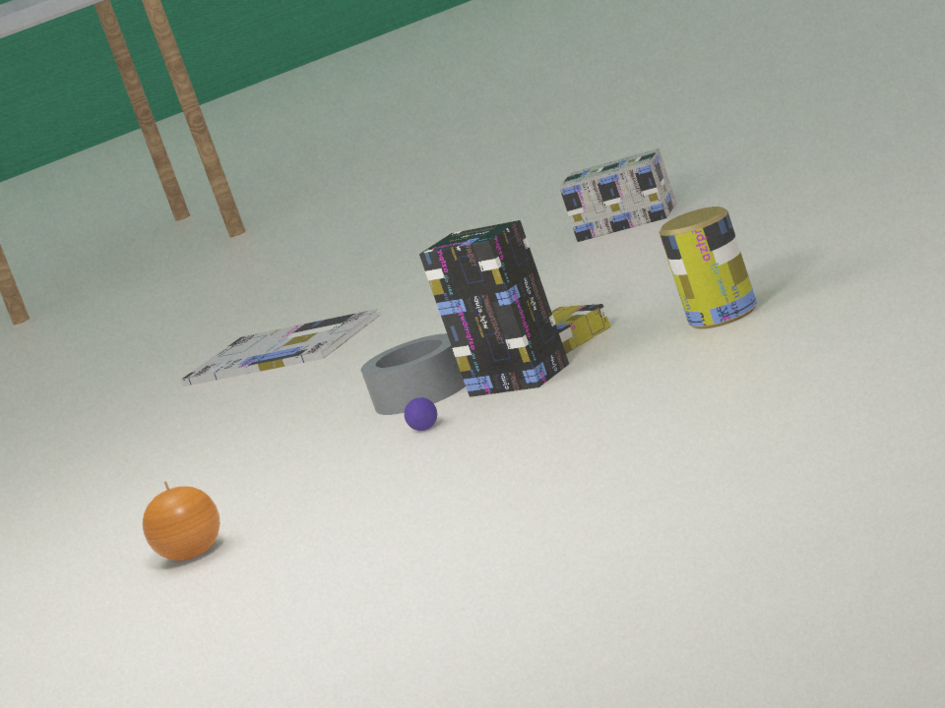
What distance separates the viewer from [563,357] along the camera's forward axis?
2578 mm

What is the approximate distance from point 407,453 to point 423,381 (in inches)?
6.27

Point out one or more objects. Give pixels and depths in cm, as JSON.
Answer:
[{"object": "book", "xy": [281, 347], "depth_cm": 307.6}]

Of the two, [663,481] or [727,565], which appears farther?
[663,481]

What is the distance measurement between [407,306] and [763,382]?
88.7 centimetres

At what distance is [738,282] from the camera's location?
252.4 cm

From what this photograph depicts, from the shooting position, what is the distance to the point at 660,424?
7.480 feet

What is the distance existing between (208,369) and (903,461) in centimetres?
131.7

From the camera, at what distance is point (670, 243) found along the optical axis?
251.9cm

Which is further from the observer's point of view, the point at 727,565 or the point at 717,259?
the point at 717,259

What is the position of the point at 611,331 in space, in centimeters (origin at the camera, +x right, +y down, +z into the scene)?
(15.0, -2.4, 265.4)

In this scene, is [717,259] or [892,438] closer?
[892,438]

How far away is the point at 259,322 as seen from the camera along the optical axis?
3.32 m

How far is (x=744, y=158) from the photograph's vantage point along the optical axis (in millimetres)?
3277

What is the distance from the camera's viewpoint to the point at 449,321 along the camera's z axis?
101.05 inches

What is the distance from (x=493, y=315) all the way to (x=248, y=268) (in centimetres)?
123.7

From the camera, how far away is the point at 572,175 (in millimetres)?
3153

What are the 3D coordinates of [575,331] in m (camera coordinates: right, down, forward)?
(0.110, -0.024, 2.639)
